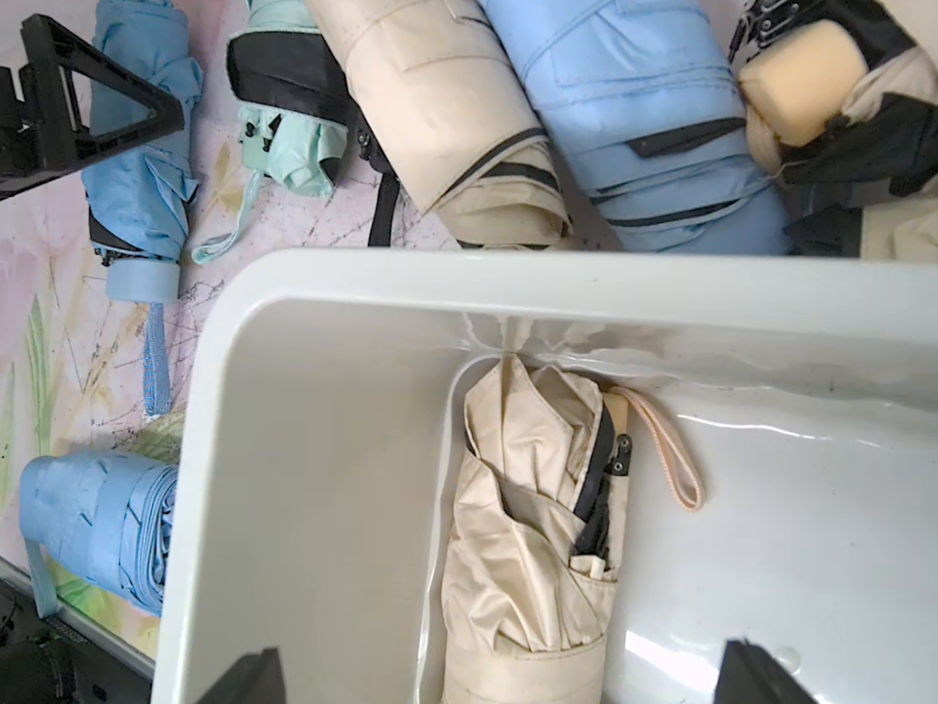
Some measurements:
Question: After rotating the image 180 degrees, is the small blue folded umbrella seen at [139, 189] on the left or right of the cream folded umbrella seen at [525, 543]?
Answer: right

Question: Of the two ends of the x-interval covering the small blue folded umbrella seen at [139, 189] and the cream folded umbrella seen at [525, 543], which, left or right, is set by the cream folded umbrella seen at [525, 543]?
Answer: right

Question: Should the operator aim the camera further right or left to push the storage box seen at [661, 283] out of the frame sooner?
Answer: left

